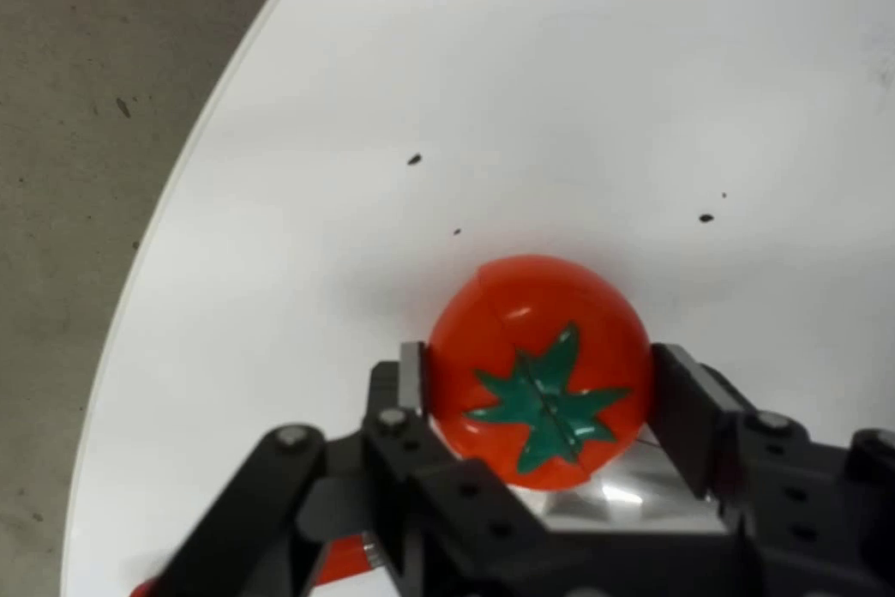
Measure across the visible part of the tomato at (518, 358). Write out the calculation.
Actual size ≈ 5.6 cm
Endpoints: (442, 312), (638, 431)
Size in the image = √((638 − 442)² + (431 − 312)²) = 229 px
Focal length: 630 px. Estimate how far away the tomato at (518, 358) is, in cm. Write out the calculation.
Distance from the camera = focal length × actual size / size in the image = 630 × 5.6 / 229 = 15.4 cm
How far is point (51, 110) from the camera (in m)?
0.94
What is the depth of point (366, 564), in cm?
19.7
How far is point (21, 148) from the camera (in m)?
0.96
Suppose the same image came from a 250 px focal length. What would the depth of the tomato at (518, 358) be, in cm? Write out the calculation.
Distance from the camera = focal length × actual size / size in the image = 250 × 5.6 / 229 = 6.1 cm
